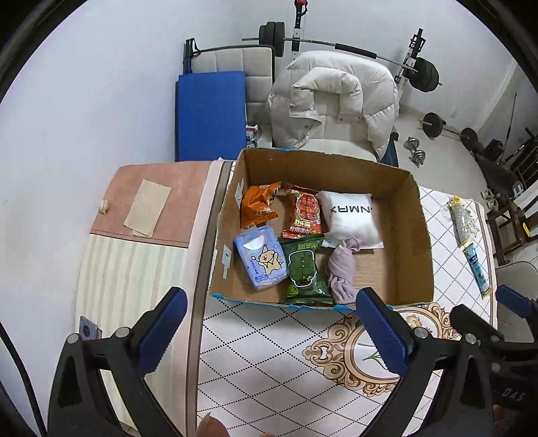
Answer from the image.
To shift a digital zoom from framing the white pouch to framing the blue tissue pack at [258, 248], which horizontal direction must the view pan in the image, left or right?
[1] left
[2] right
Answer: 1
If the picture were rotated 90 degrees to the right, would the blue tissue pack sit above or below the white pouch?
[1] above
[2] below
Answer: 1
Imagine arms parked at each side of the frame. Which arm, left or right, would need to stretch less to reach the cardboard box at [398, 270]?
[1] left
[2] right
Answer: 2
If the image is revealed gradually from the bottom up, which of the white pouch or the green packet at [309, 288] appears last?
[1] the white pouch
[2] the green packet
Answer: 1
